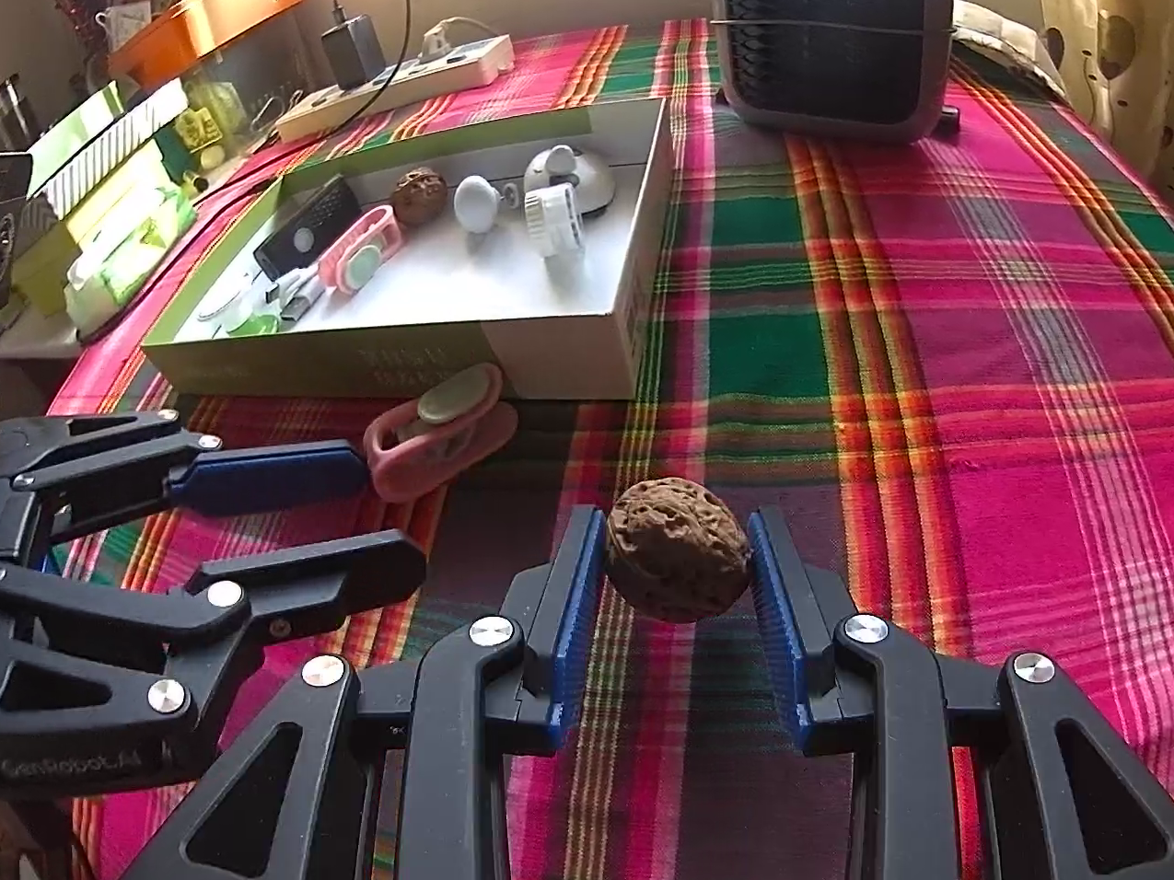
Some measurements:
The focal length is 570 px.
[request] After spinning the image a full circle, would the grey fan heater lie right or left of centre?
[reply] Right
[request] Cutting a taut straight cable from the camera to each object, which object, the power strip or the brown walnut, gets the longer cable?
[reply] The power strip
[request] If this photo is mirrored horizontally, which side of the grey fan heater will the power strip be on, left or right?
[reply] Right
[request] Copying the photo's arrangement of the power strip and the brown walnut onto a shelf, which side would the brown walnut occupy, right or left?
[reply] Right
[request] In a coordinate system for this image where y increases upward, would the power strip get a lower y value than the brown walnut?
[reply] No
